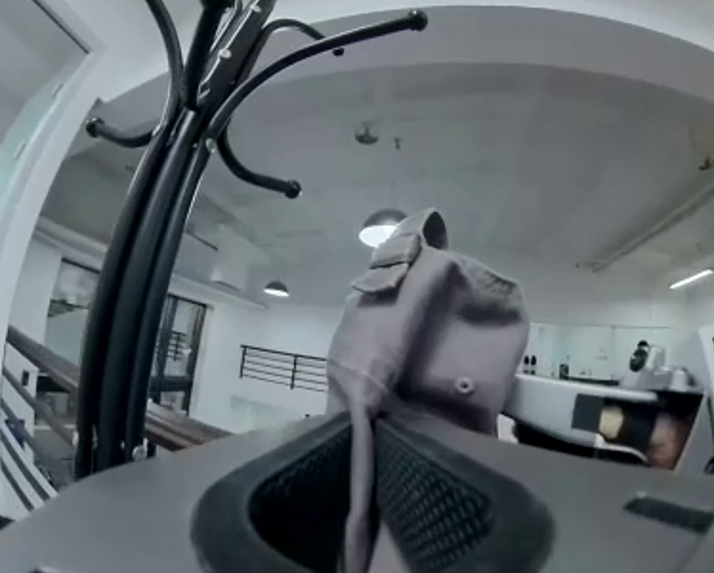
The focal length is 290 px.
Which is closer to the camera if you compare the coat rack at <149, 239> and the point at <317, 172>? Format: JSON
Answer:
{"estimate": "coat rack at <149, 239>"}
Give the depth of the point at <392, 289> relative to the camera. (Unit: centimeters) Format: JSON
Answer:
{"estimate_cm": 12.8}
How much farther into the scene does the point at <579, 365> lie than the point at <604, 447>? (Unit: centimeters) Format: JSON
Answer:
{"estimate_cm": 530.8}
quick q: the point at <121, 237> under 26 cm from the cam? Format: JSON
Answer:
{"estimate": true}
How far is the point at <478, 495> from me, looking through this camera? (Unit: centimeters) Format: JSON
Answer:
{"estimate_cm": 5.6}
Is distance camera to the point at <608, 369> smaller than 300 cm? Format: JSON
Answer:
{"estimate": false}
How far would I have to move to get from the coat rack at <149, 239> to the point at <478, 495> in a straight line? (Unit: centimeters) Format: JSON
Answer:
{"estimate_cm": 23.7}
